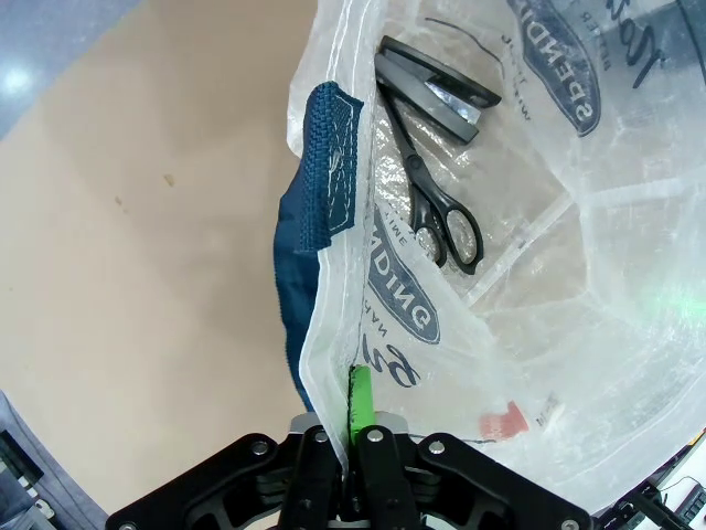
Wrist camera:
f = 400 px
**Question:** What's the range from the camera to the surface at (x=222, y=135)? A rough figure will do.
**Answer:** 34 cm

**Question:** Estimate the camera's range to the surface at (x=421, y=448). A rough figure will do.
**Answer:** 10 cm

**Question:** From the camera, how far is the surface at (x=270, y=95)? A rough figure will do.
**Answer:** 34 cm

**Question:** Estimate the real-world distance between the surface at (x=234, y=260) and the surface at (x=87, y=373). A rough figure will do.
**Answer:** 20 cm

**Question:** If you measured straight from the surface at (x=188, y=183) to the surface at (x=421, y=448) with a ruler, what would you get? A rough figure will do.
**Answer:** 32 cm

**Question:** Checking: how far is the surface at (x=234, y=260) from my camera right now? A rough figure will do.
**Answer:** 36 cm

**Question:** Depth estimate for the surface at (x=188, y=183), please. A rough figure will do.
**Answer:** 34 cm

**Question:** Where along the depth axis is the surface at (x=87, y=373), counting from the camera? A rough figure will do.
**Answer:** 35 cm

